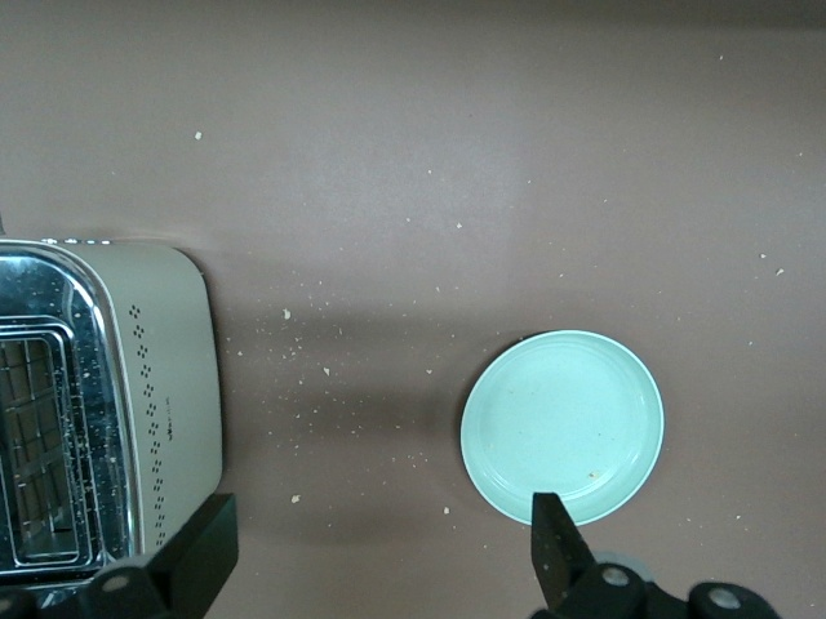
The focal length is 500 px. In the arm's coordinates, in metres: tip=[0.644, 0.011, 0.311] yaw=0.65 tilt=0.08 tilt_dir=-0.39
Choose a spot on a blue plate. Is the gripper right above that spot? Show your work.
Blue plate: at (563, 418)
Going straight down, the gripper lands at: (392, 327)
Gap right in the image ≈ 0.167 m
Gap up in the image ≈ -0.098 m
Image right, in the arm's axes = (cos(yaw), sin(yaw)) = (cos(0.65), sin(0.65)) = (0.796, 0.605)
Image up, in the arm's axes = (-sin(yaw), cos(yaw)) = (-0.605, 0.796)
Move = gap right × image right + gap up × image up = 0.167 × (0.796, 0.605) + (-0.098) × (-0.605, 0.796) = (0.192, 0.023) m
Goal = tip + move = (0.644, 0.011) + (0.192, 0.023) = (0.836, 0.034) m
Distance to move = √(0.192² + 0.023²) = 0.193 m
Lined up (within 0.02 m)? 0.193 ≥ 0.02, so no
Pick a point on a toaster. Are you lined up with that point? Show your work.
Toaster: at (110, 400)
Going straight down, the gripper lands at: (392, 327)
Gap right in the image ≈ -0.164 m
Gap up in the image ≈ -0.005 m
Image right, in the arm's axes = (cos(yaw), sin(yaw)) = (cos(0.65), sin(0.65)) = (0.796, 0.605)
Image up, in the arm's axes = (-sin(yaw), cos(yaw)) = (-0.605, 0.796)
Move = gap right × image right + gap up × image up = -0.164 × (0.796, 0.605) + (-0.005) × (-0.605, 0.796) = (-0.128, -0.103) m
Goal = tip + move = (0.644, 0.011) + (-0.128, -0.103) = (0.516, -0.092) m
Distance to move = √((-0.128)² + (-0.103)²) = 0.164 m
Lined up (within 0.02 m)? 0.164 ≥ 0.02, so no
